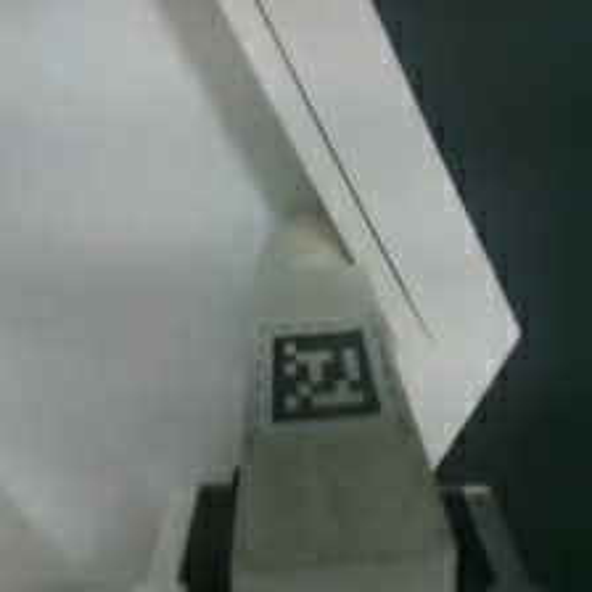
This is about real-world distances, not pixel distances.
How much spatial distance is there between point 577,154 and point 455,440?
0.073 m

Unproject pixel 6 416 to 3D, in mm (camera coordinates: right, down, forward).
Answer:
(-100, 24, 143)

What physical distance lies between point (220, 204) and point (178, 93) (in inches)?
0.90

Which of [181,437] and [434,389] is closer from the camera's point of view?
[434,389]

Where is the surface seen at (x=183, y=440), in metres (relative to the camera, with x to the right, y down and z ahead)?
(-0.042, 0.030, 0.151)

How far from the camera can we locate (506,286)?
15.4cm

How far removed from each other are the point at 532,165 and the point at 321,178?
0.272 ft

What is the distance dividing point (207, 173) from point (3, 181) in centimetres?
6.1

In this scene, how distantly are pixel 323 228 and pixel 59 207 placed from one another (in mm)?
82

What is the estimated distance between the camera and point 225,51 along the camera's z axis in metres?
0.126

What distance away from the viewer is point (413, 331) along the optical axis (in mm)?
123

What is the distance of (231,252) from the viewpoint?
5.47 inches

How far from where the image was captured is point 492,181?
145mm

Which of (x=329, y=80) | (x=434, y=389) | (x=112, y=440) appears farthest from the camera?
(x=112, y=440)

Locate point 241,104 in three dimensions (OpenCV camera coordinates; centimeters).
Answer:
(-1.8, -3.3, 13.0)

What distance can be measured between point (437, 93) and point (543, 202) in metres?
0.047

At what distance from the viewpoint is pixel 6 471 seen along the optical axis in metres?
0.147

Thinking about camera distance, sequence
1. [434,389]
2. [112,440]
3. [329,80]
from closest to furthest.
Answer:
[329,80], [434,389], [112,440]

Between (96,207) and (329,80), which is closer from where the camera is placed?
(329,80)

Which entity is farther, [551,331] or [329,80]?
[551,331]

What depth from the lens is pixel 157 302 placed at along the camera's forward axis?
14.0 centimetres

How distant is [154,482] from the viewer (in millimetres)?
153

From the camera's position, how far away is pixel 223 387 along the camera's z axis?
5.83 inches
